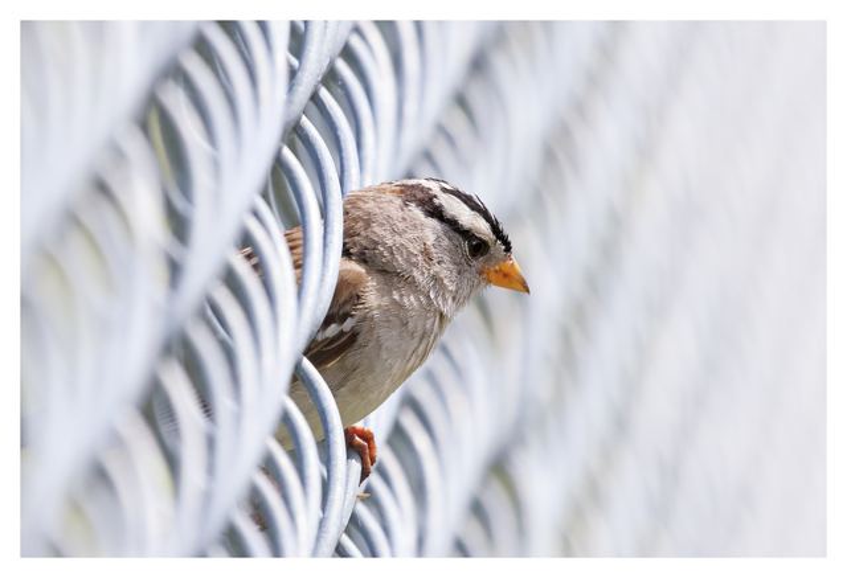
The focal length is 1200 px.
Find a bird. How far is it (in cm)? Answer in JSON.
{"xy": [396, 294], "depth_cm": 27.0}
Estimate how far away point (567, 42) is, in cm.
29.7
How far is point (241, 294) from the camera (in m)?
0.177
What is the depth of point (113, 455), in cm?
16.0
